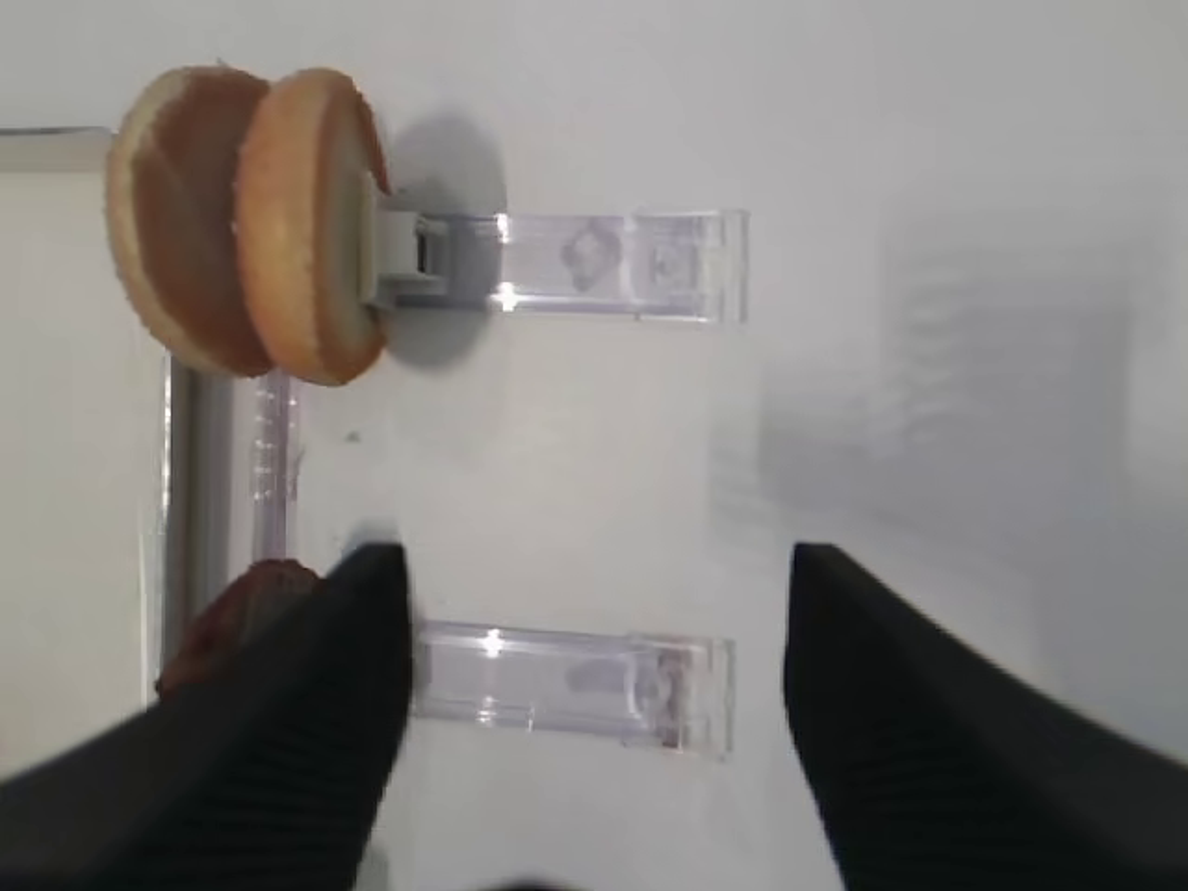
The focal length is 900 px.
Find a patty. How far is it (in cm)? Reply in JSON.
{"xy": [232, 622], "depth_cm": 26.0}
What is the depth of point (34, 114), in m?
0.343
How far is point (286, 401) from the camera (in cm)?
33.5
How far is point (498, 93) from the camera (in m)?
0.318
